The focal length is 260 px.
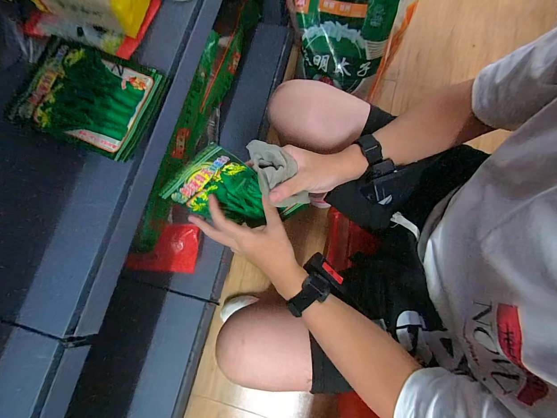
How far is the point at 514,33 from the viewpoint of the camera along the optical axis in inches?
42.45

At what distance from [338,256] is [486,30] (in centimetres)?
114.3

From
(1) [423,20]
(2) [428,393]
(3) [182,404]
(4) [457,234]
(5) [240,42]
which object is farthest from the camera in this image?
(1) [423,20]

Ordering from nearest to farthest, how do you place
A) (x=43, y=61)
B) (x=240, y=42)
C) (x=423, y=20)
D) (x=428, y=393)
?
(x=428, y=393), (x=43, y=61), (x=240, y=42), (x=423, y=20)

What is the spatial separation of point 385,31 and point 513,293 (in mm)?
636

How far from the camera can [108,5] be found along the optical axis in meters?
0.335

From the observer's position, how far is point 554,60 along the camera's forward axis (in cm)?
25.0

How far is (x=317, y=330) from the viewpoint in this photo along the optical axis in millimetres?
340

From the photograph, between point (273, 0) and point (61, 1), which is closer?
point (61, 1)

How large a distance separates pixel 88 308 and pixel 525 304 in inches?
18.46

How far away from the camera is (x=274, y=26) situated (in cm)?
85.9

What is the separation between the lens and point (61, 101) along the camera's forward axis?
34.5 centimetres

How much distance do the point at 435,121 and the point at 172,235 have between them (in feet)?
2.020

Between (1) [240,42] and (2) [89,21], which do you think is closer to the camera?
(2) [89,21]

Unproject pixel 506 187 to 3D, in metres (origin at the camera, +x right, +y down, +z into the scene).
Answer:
(0.244, -0.023, 0.282)

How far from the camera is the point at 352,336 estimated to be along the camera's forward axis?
329 millimetres

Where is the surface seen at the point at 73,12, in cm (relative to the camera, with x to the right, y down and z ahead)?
(-27.7, -26.5, 35.4)

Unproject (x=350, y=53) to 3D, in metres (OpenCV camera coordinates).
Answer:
(0.184, -0.398, 0.670)

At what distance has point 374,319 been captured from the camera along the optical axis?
0.381 metres

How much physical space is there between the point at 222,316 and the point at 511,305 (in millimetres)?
709

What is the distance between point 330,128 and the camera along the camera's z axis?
0.437 metres

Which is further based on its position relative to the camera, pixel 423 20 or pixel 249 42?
pixel 423 20

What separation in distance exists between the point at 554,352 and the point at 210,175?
35.6cm
